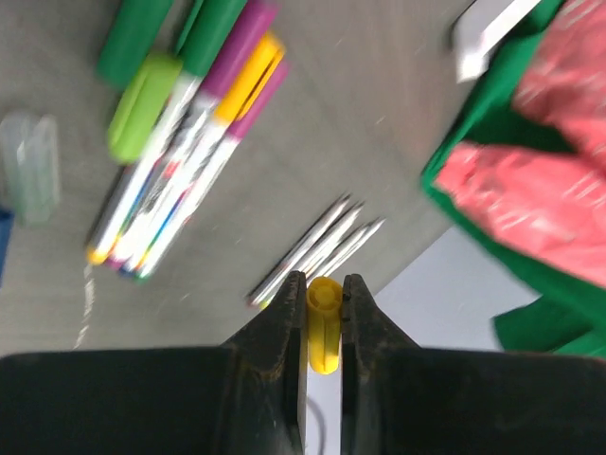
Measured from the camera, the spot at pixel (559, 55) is 34.5 centimeters away.
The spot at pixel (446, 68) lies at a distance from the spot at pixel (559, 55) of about 13.5 centimeters.
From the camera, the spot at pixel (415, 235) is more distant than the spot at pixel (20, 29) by 53.3 centimeters.
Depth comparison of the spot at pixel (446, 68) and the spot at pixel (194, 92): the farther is the spot at pixel (446, 68).
